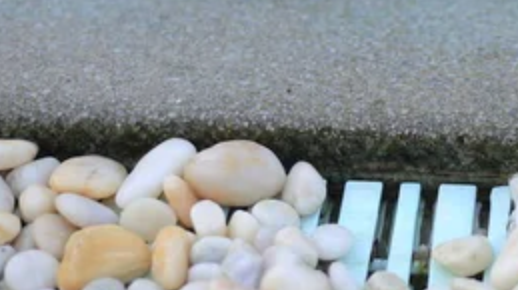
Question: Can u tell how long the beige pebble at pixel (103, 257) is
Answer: 4.2cm

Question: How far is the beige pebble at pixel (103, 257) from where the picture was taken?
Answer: 85.0cm

